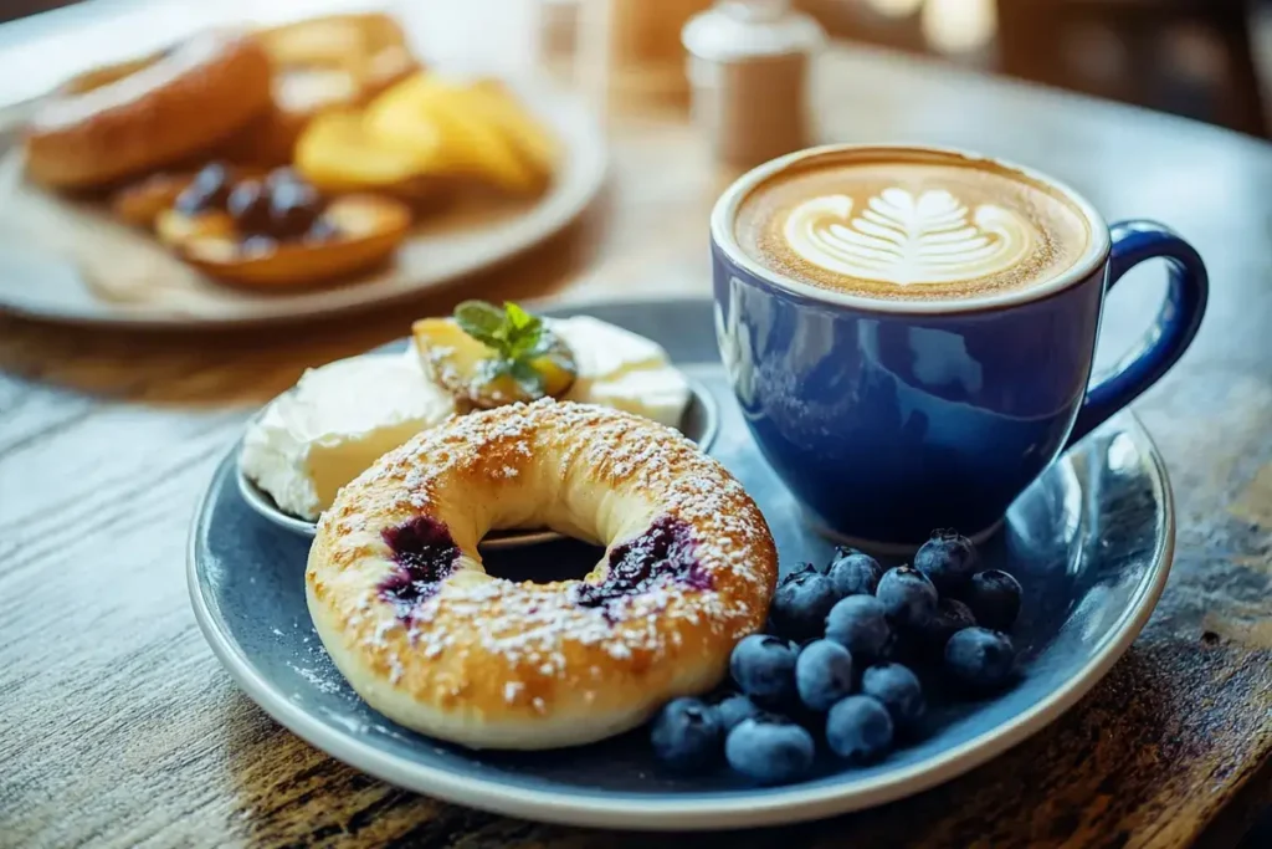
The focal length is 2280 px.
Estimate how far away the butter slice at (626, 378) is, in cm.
60.0
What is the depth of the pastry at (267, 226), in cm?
73.1
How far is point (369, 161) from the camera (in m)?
0.798
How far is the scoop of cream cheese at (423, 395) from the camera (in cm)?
58.6
